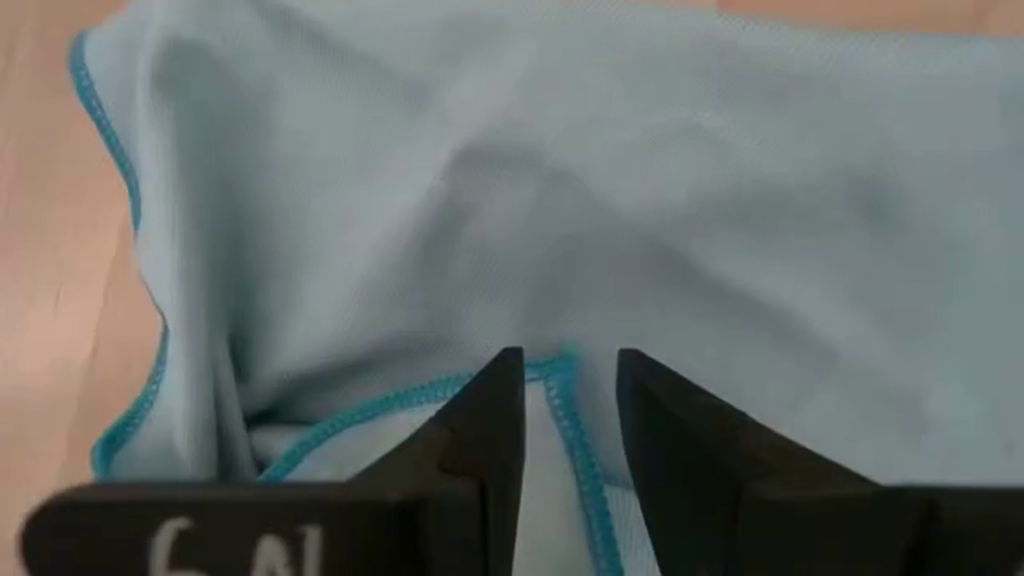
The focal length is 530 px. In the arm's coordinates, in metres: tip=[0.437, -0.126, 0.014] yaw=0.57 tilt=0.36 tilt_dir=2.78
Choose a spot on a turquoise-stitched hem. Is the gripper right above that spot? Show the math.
Turquoise-stitched hem: at (564, 397)
Where the gripper would land: (573, 355)
Offset right in the picture ≈ -0.002 m
Offset up in the picture ≈ -0.011 m
Picture right, in the arm's axes = (cos(yaw), sin(yaw)) = (cos(0.57), sin(0.57)) = (0.842, 0.540)
Picture up, in the arm's axes = (-sin(yaw), cos(yaw)) = (-0.540, 0.842)
Move = offset right · picture right + offset up · picture up = -0.002 · (0.842, 0.540) + (-0.011) · (-0.540, 0.842) = (0.004, -0.010) m
Goal = tip + move = (0.437, -0.126) + (0.004, -0.010) = (0.441, -0.136) m
Length of the move = √(0.004² + (-0.010)²) = 0.011 m
Lined up (within 0.02 m)? 0.011 < 0.02, so yes
